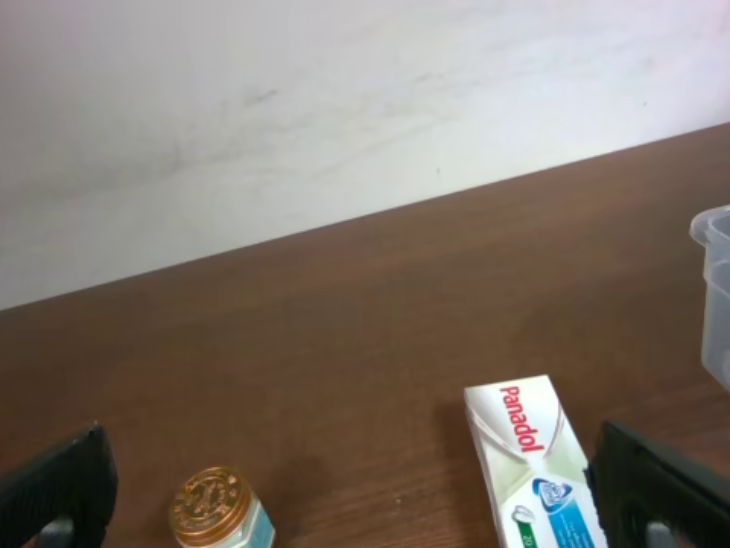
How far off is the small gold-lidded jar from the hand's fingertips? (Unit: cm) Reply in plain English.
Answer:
About 17.2 cm straight-line.
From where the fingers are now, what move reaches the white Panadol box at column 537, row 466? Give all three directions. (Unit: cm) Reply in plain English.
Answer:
8.9 cm right, 11.9 cm down and 10.6 cm forward to reach the white Panadol box.
